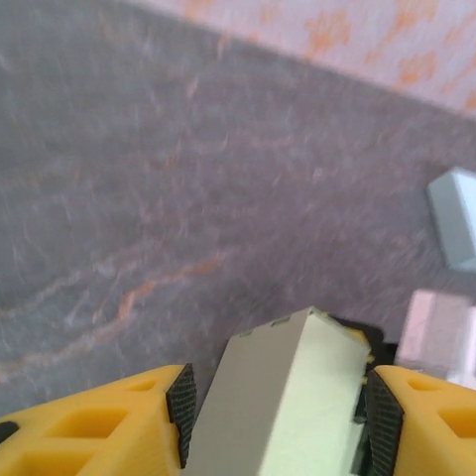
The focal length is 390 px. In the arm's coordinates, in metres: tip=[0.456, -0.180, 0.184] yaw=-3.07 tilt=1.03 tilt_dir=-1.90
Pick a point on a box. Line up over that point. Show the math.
Box: pixel (281, 398)
Where the gripper would land: (125, 412)
Offset right in the image ~ 0.044 m
Offset up in the image ~ 0.003 m
Image right, in the arm's axes = (cos(yaw), sin(yaw)) = (cos(-3.07), sin(-3.07)) = (-0.997, -0.072)
Image up, in the arm's axes = (-sin(yaw), cos(yaw)) = (0.072, -0.997)
Move = offset right * image right + offset up * image up = 0.044 * (-0.997, -0.072) + 0.003 * (0.072, -0.997) = (-0.044, -0.006) m
Target = tip + move = (0.456, -0.180) + (-0.044, -0.006) = (0.412, -0.186) m
Length of the move = sqrt((-0.044)**2 + (-0.006)**2) = 0.044 m
Lined up before moving (within 0.02 m)? 0.044 >= 0.02, so no
